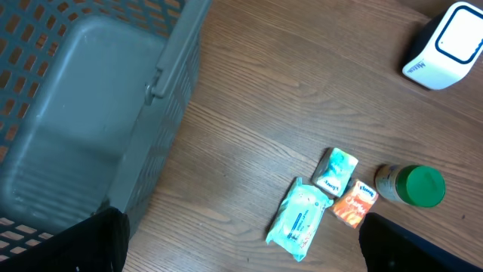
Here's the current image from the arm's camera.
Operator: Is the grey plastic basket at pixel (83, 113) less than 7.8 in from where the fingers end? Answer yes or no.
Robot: No
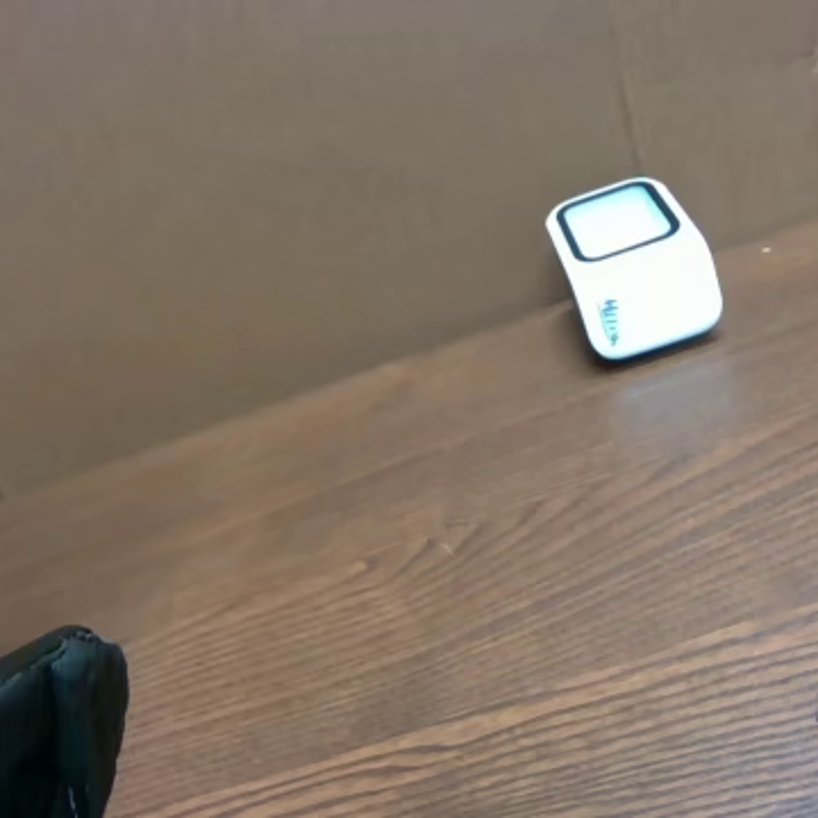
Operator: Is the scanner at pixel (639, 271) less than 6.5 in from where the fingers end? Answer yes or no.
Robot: No
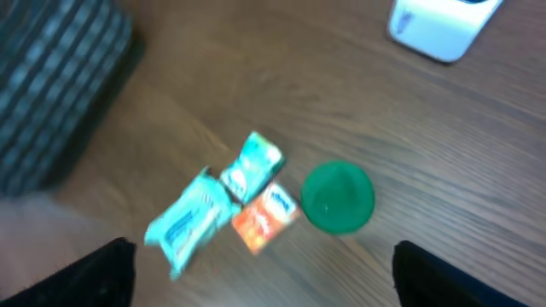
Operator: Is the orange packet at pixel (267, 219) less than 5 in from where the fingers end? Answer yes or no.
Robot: No
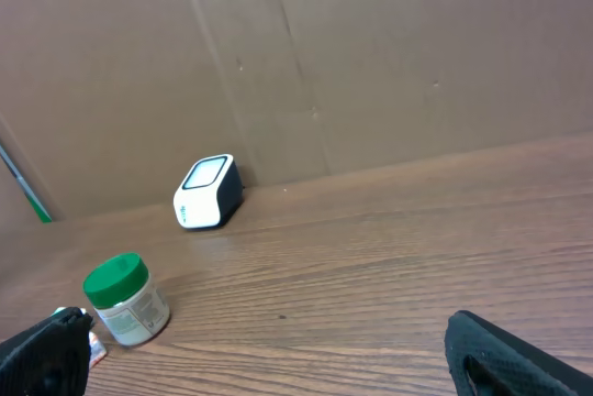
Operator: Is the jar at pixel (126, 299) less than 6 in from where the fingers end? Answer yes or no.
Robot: No
